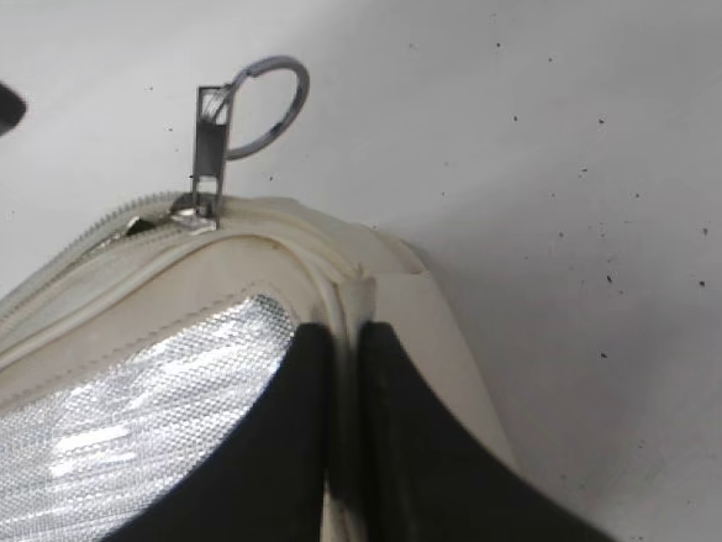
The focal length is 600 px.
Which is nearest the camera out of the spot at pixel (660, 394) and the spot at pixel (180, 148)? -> The spot at pixel (660, 394).
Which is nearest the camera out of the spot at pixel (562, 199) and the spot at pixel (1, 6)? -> The spot at pixel (562, 199).
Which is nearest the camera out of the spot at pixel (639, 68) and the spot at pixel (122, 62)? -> The spot at pixel (639, 68).
